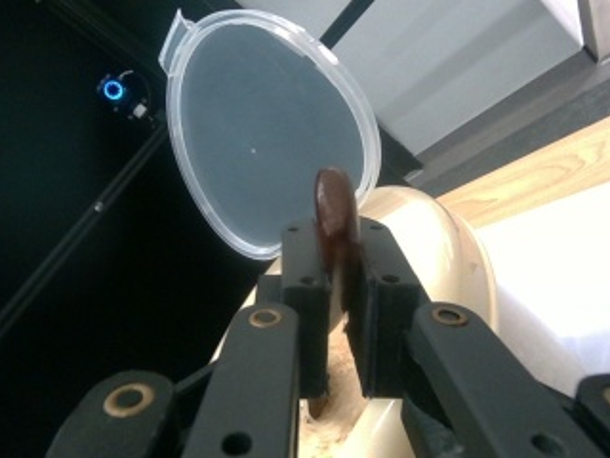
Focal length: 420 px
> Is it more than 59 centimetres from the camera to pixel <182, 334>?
yes
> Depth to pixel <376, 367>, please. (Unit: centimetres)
8.1 centimetres
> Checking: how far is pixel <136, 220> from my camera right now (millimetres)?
1238 millimetres
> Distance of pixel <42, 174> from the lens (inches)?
45.1 inches
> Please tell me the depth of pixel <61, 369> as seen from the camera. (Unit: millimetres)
1023 millimetres
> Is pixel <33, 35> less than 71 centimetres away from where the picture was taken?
no
